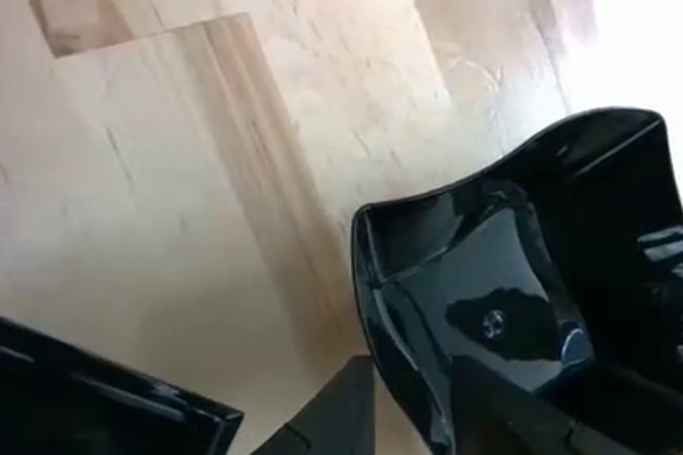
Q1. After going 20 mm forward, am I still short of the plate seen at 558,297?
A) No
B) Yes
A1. B

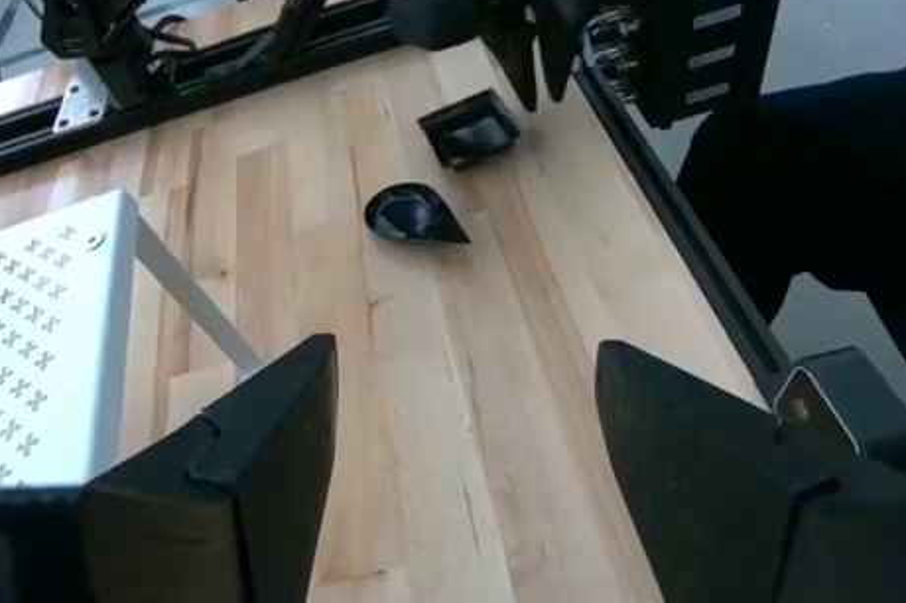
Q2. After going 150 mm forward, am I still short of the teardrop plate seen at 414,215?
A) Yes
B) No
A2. A

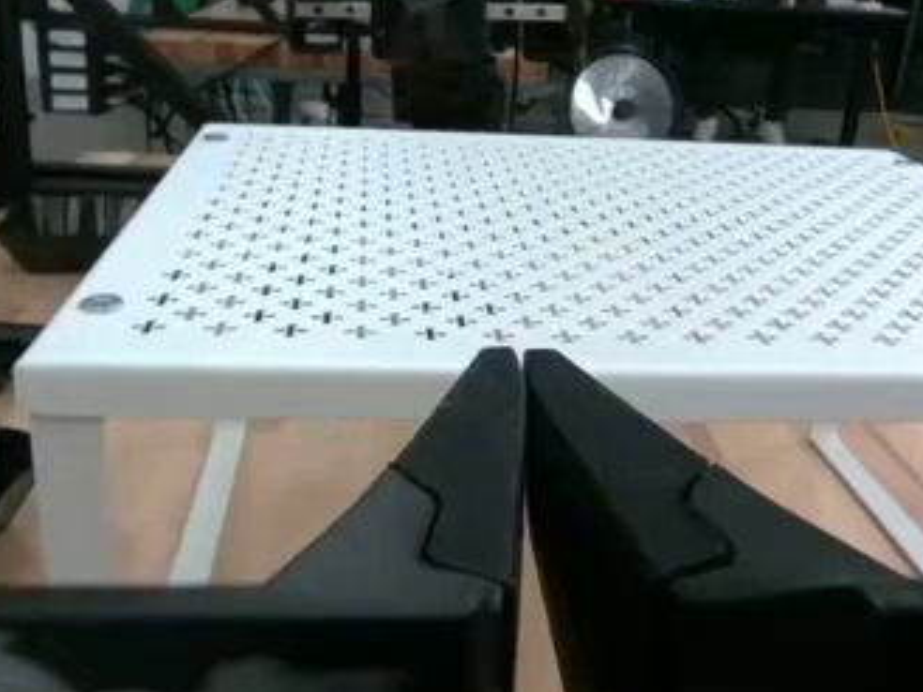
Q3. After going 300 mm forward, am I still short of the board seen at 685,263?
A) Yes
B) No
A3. B

